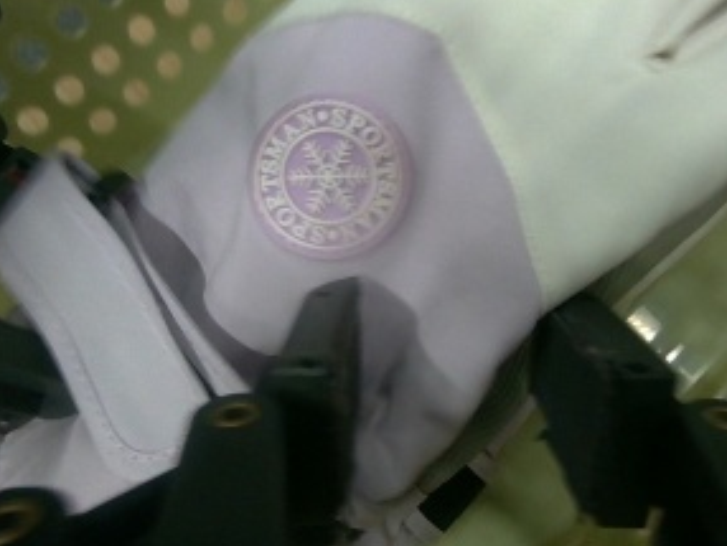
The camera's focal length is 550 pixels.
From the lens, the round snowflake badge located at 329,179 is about 9.1 centimetres away.
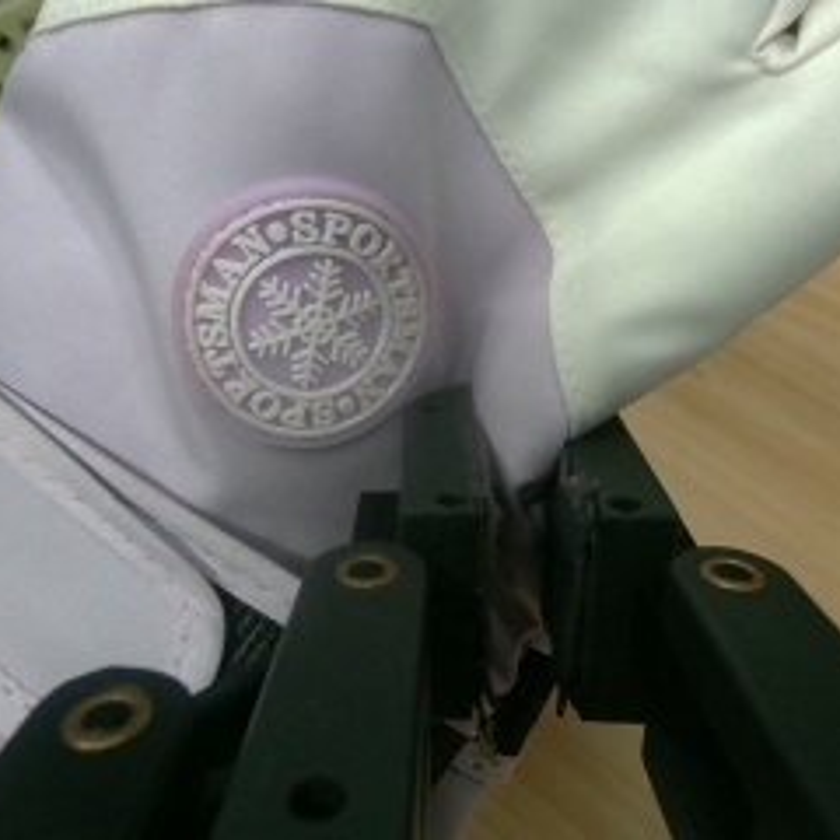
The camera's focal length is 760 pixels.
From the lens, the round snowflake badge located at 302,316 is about 9.5 centimetres away.
